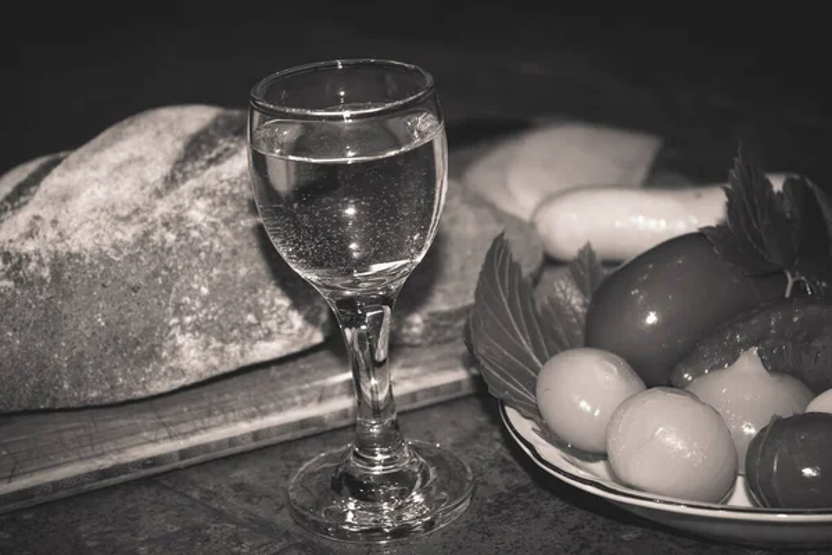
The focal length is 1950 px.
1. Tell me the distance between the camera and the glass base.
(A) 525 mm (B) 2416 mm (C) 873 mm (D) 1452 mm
A
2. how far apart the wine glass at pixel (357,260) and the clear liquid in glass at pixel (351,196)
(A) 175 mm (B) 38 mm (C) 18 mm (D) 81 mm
C
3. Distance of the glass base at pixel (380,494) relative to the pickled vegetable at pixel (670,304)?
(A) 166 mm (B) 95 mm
B
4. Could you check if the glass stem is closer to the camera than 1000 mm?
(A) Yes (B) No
A
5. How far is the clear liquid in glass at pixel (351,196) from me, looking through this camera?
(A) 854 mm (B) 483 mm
B
